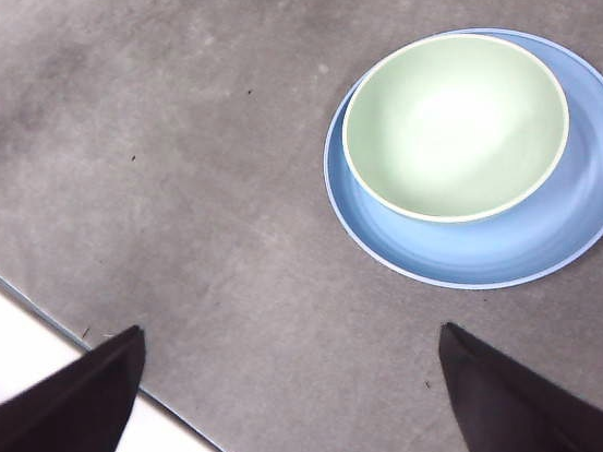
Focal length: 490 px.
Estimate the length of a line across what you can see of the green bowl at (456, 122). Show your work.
True span ~ 14.2 cm
Edge pixels: (342, 128), (567, 128)
Apparent span = 567 - 342 = 225 px
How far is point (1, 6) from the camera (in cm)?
59.4
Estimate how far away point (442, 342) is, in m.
0.12
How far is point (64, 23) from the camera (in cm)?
54.9
